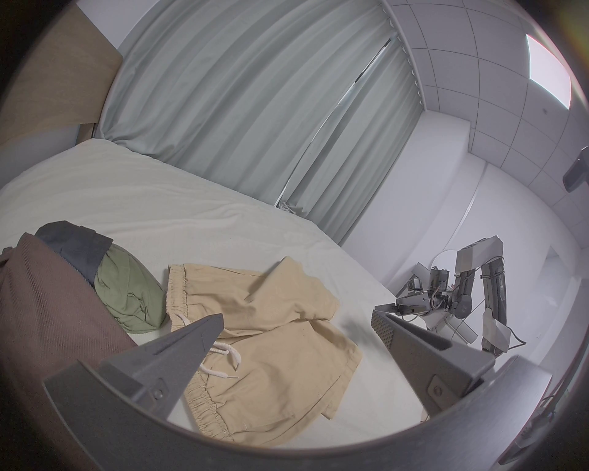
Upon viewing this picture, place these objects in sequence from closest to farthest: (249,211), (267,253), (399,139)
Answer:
(267,253) → (249,211) → (399,139)

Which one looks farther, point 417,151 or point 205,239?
point 417,151

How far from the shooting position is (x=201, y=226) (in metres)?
0.452

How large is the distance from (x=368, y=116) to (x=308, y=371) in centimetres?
191.7

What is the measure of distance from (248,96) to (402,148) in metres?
2.249

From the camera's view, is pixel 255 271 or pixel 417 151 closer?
pixel 255 271

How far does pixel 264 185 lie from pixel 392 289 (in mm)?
2291

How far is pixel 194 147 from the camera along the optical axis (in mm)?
828

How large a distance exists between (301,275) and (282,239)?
316 mm

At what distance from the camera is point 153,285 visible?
0.615ft

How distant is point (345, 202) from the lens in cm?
187.9

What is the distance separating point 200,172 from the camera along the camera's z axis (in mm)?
932

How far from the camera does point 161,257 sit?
0.871 feet

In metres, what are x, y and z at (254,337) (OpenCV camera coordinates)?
(-0.069, 0.176, 0.243)

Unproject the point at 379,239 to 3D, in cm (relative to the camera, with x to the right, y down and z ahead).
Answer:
(124.2, 6.0, 214.2)

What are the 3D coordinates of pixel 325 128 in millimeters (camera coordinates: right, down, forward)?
(263, -914, 1193)

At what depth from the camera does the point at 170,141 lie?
0.695 metres

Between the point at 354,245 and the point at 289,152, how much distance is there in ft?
5.440

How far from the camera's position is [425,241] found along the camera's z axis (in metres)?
1.941

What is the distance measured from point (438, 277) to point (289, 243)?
0.607m

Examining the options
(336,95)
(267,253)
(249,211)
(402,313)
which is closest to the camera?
(402,313)

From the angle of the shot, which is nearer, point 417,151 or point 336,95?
point 336,95

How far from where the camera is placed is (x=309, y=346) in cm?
27.9
